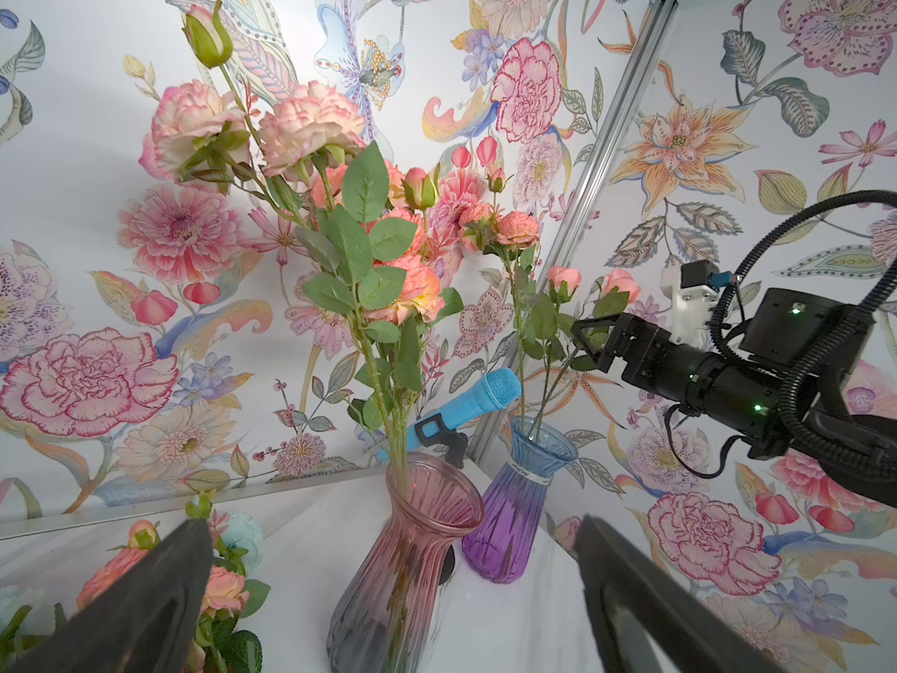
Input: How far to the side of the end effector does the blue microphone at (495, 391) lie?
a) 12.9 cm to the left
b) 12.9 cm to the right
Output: b
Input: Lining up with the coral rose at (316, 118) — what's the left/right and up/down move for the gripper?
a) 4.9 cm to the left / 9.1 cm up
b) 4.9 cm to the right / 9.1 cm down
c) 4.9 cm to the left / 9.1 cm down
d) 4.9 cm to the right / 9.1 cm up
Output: a
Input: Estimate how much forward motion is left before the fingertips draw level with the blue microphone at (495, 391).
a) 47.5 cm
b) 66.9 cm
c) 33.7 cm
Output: c
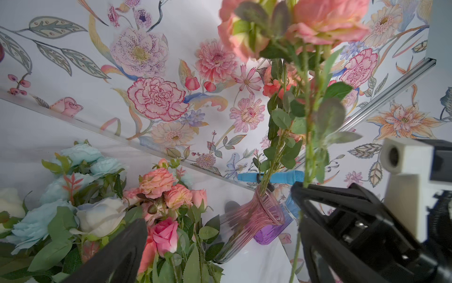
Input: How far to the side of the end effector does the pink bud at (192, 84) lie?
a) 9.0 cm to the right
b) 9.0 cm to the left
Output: b
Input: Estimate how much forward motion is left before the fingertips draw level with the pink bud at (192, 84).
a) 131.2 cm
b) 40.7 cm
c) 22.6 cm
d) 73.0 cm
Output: b
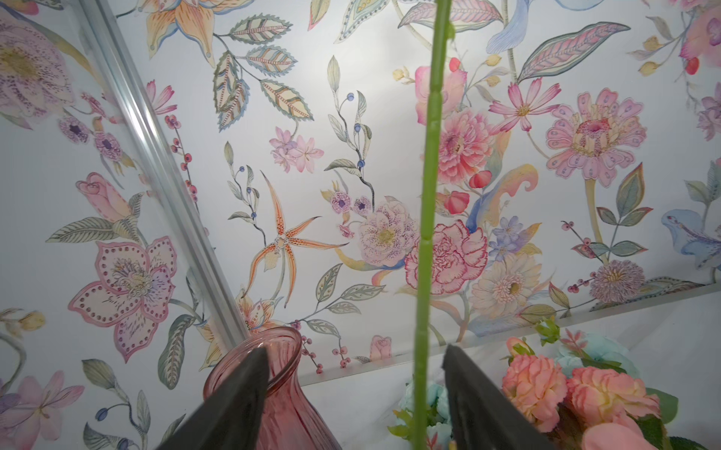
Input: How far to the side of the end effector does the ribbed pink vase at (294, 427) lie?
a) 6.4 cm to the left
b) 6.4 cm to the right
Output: a
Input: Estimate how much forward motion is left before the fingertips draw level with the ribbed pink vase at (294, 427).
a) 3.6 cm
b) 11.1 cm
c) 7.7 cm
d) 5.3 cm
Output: c
